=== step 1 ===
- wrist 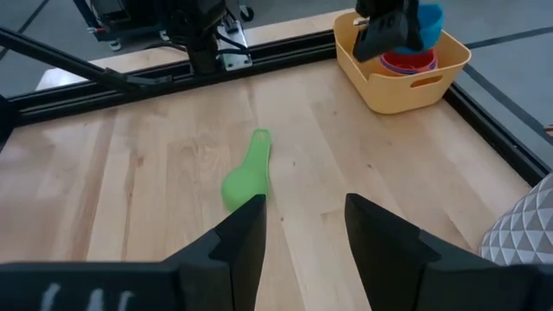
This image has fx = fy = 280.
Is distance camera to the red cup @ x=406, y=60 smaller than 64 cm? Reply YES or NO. YES
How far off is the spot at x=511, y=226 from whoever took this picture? ~23.4 cm
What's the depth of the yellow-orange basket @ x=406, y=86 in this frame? ~37.7 cm
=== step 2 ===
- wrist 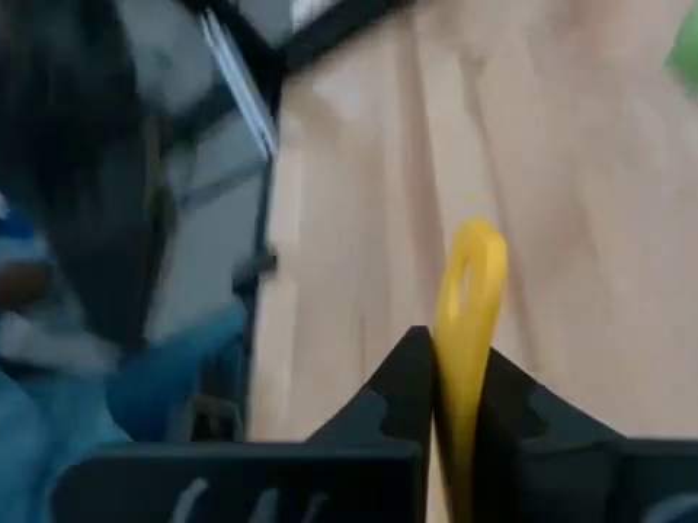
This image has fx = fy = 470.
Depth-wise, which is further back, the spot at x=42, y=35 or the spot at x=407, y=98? the spot at x=407, y=98
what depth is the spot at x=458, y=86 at ~38.6 cm
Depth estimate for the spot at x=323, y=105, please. ~50.6 cm
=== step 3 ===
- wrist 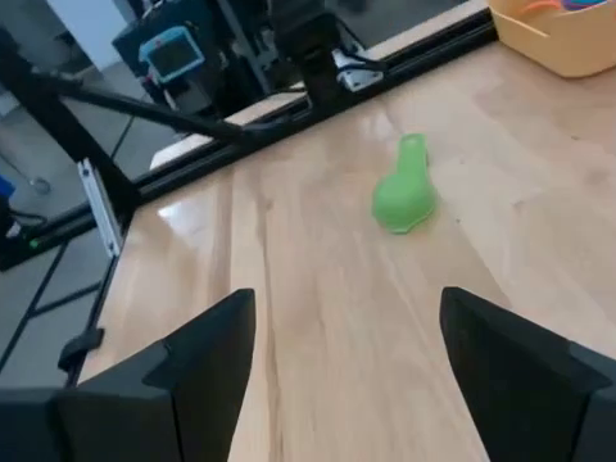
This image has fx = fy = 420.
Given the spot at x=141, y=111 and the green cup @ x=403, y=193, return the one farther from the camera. the spot at x=141, y=111
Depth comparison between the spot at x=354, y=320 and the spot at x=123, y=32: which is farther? the spot at x=123, y=32
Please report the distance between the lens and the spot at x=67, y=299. ~227.7 cm
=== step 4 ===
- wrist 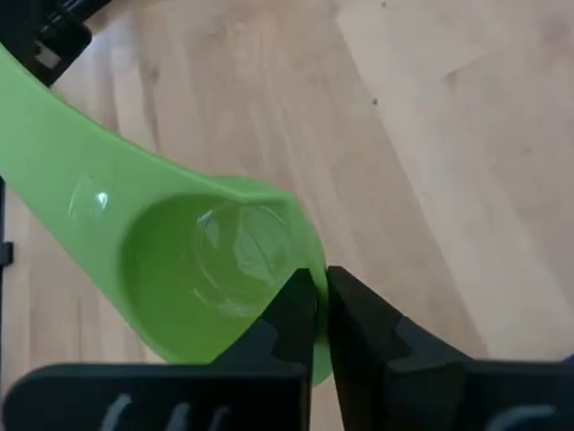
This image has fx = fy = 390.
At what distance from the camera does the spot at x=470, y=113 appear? ~25.0 cm
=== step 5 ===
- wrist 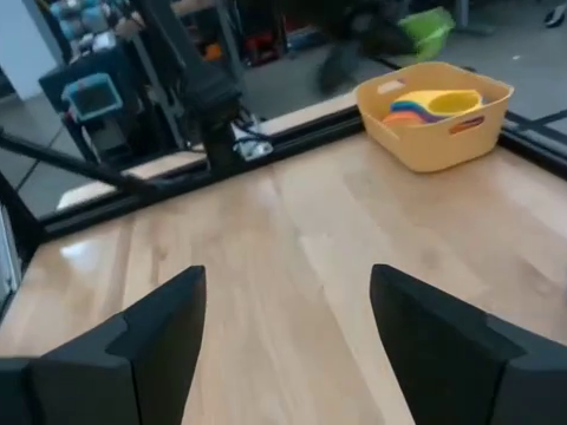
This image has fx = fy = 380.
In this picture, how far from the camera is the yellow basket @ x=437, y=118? ~50.3 cm
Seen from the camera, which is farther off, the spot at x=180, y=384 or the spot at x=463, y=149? the spot at x=463, y=149
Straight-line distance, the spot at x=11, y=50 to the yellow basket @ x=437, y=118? ~506.9 cm
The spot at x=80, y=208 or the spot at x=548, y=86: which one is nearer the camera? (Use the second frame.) the spot at x=80, y=208
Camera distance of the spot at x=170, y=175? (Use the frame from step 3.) ~66.5 cm
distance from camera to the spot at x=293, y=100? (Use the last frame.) ~305.4 cm
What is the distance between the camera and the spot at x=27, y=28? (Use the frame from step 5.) ~394.1 cm
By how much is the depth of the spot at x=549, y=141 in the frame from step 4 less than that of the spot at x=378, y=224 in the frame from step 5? 24.0 cm
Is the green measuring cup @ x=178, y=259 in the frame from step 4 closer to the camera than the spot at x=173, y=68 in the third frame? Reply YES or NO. YES
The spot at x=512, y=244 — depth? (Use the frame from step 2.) ~29.2 cm
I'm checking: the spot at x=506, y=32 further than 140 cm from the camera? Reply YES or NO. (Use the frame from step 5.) YES
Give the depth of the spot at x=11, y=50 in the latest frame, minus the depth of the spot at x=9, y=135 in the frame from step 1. 352.5 cm
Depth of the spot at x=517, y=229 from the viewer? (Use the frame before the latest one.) ~22.1 cm
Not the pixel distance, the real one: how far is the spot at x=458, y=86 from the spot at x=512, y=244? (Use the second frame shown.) ~16.5 cm
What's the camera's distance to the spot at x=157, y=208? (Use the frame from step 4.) ~11.0 cm
